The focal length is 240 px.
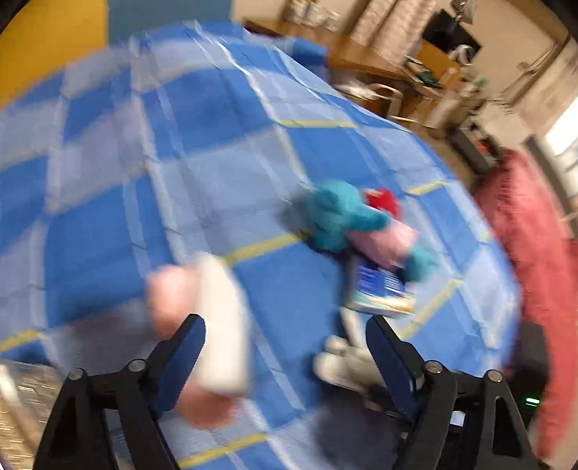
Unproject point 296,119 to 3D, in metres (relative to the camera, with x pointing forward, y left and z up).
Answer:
(0.315, -0.011, 0.168)

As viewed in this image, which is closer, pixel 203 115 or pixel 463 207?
pixel 203 115

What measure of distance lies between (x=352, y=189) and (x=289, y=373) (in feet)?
0.590

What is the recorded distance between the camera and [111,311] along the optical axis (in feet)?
0.519

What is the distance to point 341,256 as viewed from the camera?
26.0 centimetres

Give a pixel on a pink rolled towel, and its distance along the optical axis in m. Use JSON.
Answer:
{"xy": [167, 291], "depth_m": 0.152}

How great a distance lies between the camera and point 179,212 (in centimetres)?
22.2

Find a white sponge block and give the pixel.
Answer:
(221,322)

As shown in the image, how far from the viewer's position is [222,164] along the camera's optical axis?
0.878 feet

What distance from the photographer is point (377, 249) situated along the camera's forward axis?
22.3 centimetres

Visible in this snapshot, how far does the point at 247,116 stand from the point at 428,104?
1.873 m

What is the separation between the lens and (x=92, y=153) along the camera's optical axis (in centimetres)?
24.4

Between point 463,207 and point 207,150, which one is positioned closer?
point 207,150

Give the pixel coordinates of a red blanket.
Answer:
(530, 260)

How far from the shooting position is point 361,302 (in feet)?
0.710

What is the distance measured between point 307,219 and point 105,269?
219 mm

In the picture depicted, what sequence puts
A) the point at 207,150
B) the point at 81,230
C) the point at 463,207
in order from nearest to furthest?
the point at 81,230
the point at 207,150
the point at 463,207

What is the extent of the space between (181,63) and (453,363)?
596mm

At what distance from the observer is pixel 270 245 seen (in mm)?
238

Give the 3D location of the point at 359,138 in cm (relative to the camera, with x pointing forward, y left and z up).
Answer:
(36.8, -11.8, 16.4)
